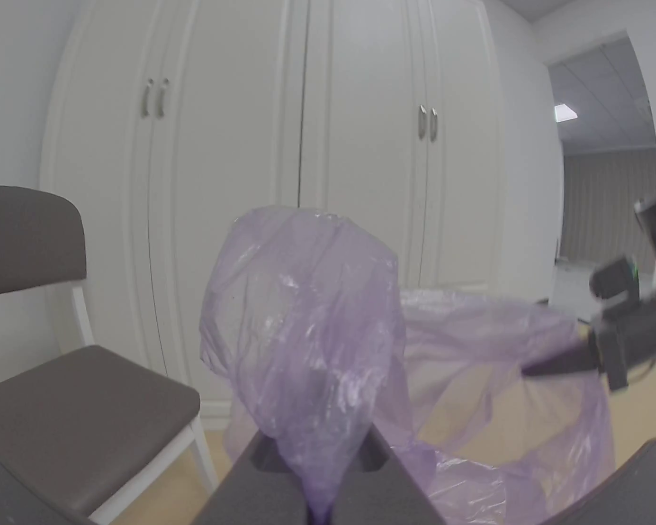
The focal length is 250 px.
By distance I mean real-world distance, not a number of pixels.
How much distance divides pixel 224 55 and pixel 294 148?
337 mm

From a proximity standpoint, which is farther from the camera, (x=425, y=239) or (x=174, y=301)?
(x=425, y=239)

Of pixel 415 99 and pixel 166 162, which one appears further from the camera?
pixel 415 99

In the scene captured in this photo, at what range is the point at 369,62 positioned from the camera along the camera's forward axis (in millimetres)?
600

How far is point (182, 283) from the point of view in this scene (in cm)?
59.2

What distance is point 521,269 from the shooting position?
1706 mm

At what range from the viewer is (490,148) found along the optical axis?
76.6 cm

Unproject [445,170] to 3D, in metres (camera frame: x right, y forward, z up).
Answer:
(0.386, 0.730, 0.297)

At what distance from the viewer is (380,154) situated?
66.4 centimetres

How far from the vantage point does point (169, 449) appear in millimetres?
287

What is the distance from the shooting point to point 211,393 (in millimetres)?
674

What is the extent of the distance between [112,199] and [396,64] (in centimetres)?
91.9

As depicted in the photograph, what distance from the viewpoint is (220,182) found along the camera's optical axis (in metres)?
0.57

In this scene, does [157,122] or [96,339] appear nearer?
[157,122]

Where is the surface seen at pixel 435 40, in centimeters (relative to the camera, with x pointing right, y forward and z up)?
(39.1, 63.4, 77.6)

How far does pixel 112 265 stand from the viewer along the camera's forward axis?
1.734 feet

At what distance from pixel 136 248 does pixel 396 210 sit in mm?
739

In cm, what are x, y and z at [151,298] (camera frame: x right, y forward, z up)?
(-48.2, 57.5, -10.2)

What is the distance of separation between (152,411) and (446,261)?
874mm

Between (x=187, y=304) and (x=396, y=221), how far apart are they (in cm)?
64.0

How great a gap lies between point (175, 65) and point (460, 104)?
0.91m
